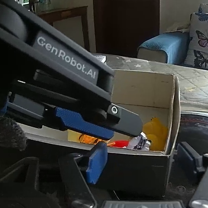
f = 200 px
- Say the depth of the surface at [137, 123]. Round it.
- 15 centimetres
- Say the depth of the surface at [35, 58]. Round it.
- 7 centimetres
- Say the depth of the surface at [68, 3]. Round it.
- 246 centimetres
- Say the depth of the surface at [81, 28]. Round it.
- 252 centimetres
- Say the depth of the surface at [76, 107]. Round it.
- 12 centimetres
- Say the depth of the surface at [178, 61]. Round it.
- 141 centimetres
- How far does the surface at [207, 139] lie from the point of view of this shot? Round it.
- 28 centimetres
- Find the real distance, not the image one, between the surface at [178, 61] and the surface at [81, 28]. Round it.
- 156 centimetres
